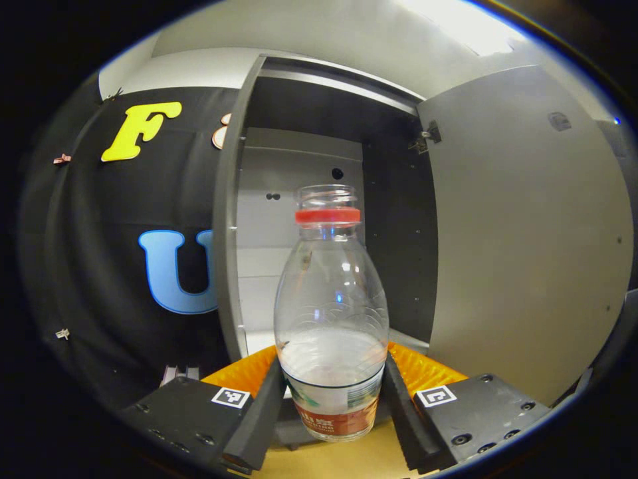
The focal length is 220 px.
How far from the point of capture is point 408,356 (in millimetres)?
105

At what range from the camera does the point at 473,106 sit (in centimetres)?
22.8

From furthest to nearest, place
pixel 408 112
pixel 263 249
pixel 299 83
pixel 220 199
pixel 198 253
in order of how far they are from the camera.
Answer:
pixel 198 253 → pixel 263 249 → pixel 408 112 → pixel 299 83 → pixel 220 199

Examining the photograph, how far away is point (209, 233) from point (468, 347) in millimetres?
723

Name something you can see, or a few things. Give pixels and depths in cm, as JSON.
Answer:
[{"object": "bottle", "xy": [331, 313], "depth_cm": 9.2}]

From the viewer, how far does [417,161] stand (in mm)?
398

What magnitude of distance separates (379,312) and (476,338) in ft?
1.029

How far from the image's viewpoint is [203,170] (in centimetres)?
60.2

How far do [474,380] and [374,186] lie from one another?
56.7cm

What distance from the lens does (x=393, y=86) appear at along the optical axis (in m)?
0.313

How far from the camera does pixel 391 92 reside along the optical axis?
1.098 feet

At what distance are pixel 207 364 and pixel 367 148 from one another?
95.4 centimetres

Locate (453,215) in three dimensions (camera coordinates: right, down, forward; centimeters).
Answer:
(23.6, -5.0, 31.8)

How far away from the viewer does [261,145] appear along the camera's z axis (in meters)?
0.506

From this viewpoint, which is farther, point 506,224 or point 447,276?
point 447,276

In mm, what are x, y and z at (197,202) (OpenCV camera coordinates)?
(-386, -133, 586)

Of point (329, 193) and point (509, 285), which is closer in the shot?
point (329, 193)

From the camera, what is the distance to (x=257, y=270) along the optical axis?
492 mm
